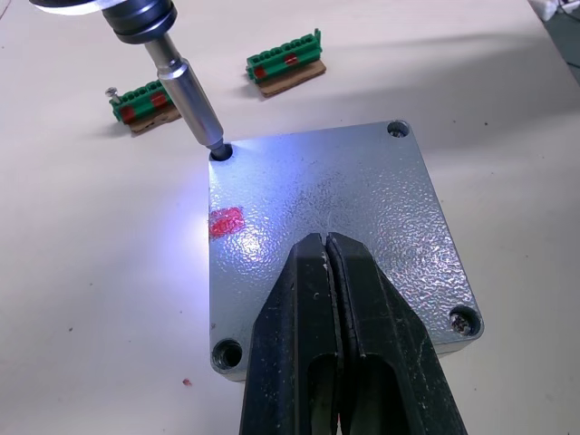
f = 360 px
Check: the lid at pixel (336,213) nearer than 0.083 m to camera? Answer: no
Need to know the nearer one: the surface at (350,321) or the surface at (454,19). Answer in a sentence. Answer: I'd say the surface at (350,321).
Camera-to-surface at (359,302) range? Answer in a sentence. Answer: I'd estimate 0.066 m.
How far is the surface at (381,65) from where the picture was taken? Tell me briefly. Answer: Looks like 0.208 m.
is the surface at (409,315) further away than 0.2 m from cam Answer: no
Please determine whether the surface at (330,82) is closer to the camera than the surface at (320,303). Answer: no
